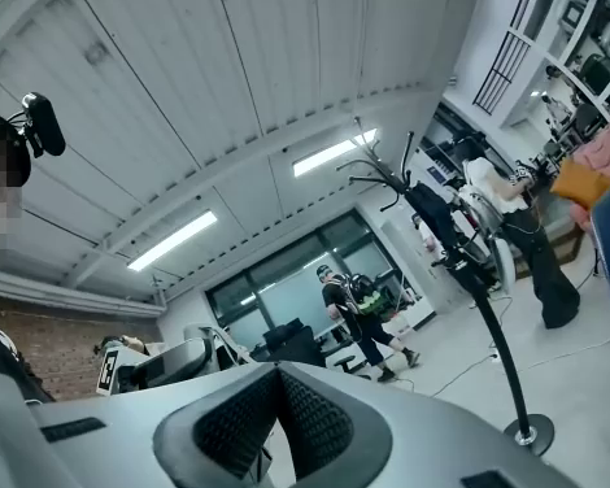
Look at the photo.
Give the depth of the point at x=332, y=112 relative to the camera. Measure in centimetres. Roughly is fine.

207 cm

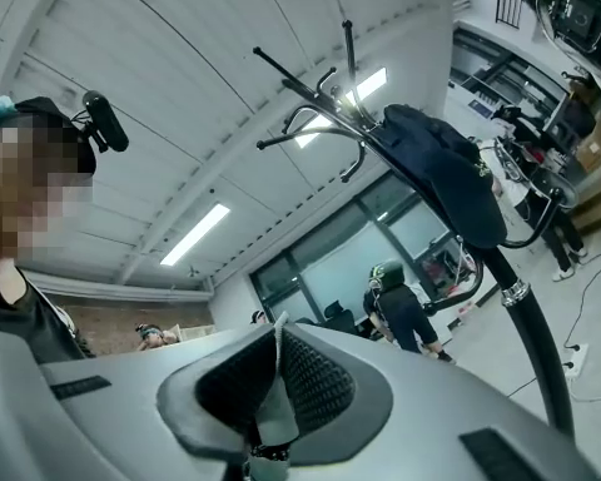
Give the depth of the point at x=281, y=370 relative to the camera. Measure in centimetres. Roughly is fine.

10 cm

